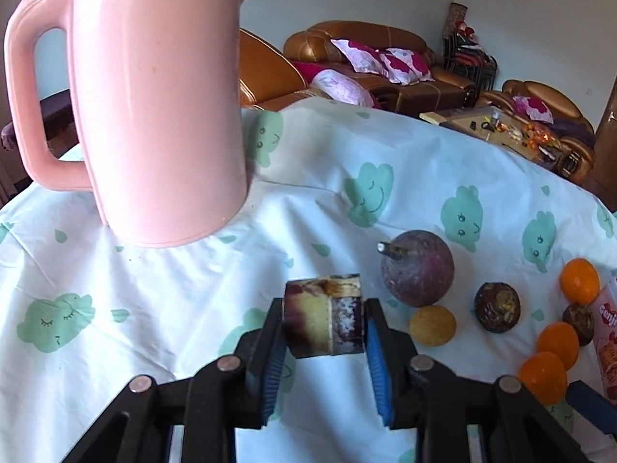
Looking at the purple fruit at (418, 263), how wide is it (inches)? about 1.8 inches
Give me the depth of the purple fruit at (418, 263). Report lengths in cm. about 16.9 centimeters
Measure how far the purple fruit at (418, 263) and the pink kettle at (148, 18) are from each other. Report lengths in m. about 0.210 meters
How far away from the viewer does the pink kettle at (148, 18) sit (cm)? about 10.7 centimeters
